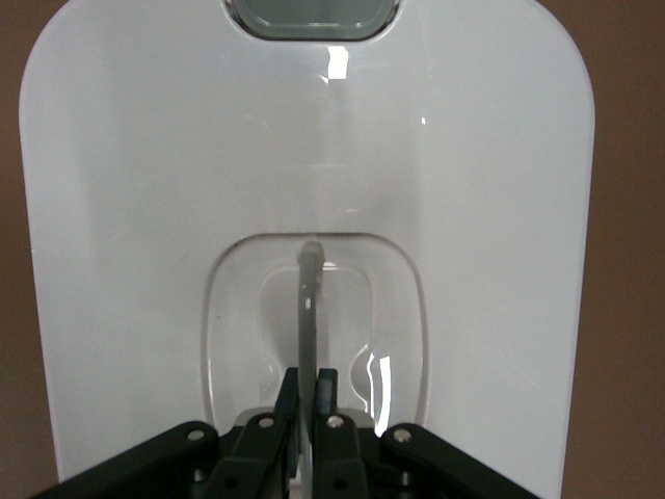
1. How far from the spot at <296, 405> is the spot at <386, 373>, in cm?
5.0
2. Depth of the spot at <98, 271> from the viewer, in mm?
169
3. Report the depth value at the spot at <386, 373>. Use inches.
6.8
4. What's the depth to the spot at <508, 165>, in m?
0.161
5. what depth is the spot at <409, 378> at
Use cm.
17.3
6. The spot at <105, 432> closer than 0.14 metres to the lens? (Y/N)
N
